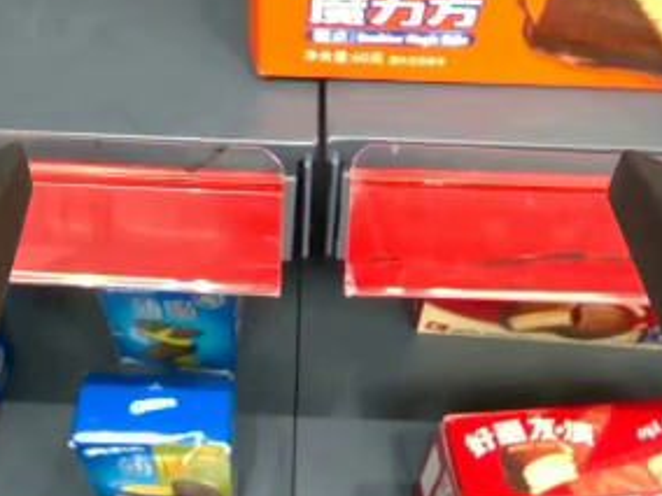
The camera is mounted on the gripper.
Question: How far away does the surface at [630, 189] sit from the point where this was shot (mm)? Number only.
Answer: 122

Question: Judging from the image, how far is the surface at [451, 364] from the surface at [569, 476] (mm)? Number only.
Answer: 162

Question: Tell me how far into the scene the surface at [530, 350] sits, measured from the camera. Give it in mm. Number only.
Answer: 640

Question: What's the distance from my viewpoint to the surface at [127, 168] (mm)? Number only.
Answer: 217

Question: Find the distance between the surface at [451, 364] and the camera. Give it in mm. Number only.
Answer: 630

Question: Can you tell me whether the surface at [87, 22] or the surface at [569, 476] is closer to the camera?
Answer: surface at [87, 22]

Question: Need depth of the surface at [17, 434] from the camera. Give it in mm. Number only.
Answer: 569

Question: Measure how far the surface at [127, 168] and the surface at [530, 350] are from each other. Give it in mm. Number only.
Answer: 488

